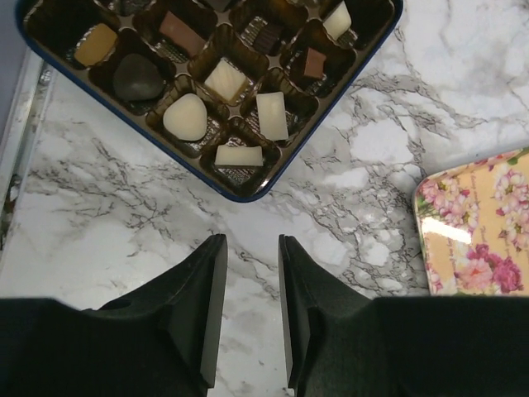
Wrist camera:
- Where does the chocolate at (138, 82) sit, left or right, with respect to the gripper? Tell me briefly.
- Left.
- Looking down from my wrist, is the floral tin at (471, 207) off to my left? Return a boolean.
- false
- What forward advance puts the fingertips level with the floral tin at (471, 207), in mm? Roughly is fine. Tell me briefly.
- 106 millimeters ahead.
- How far should I advance the hand so its fingertips are level with the chocolate at (138, 82), in mm? Roughly is fine. Tell me briefly.
- 124 millimeters.
